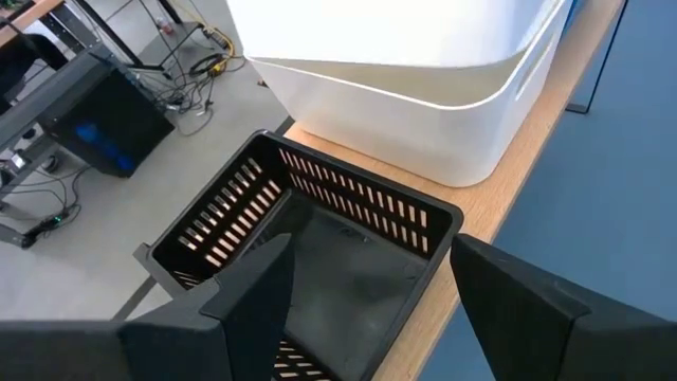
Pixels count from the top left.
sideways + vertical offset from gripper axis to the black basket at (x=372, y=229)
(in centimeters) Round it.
1 centimeter right, 4 centimeters down.
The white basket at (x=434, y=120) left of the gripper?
No.
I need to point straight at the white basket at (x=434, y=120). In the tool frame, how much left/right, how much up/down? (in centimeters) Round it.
The gripper should go 4 centimeters right and 3 centimeters up.
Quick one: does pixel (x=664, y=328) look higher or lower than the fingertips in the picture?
In the picture, pixel (x=664, y=328) appears lower than the fingertips.
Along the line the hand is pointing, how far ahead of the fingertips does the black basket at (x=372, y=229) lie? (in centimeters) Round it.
10 centimeters.
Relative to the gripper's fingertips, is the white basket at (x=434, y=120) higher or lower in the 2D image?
The white basket at (x=434, y=120) is higher in the 2D image.
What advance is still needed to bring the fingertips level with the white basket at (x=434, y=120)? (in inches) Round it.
3 inches forward.
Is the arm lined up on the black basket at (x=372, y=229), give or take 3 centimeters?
No.
